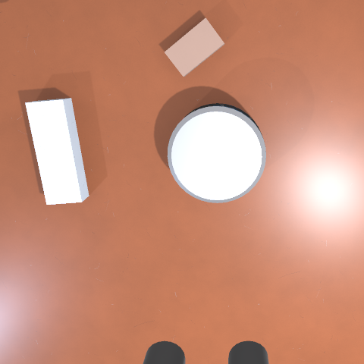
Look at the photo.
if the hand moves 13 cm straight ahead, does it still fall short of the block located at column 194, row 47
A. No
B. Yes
B
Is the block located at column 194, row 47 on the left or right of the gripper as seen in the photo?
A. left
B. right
A
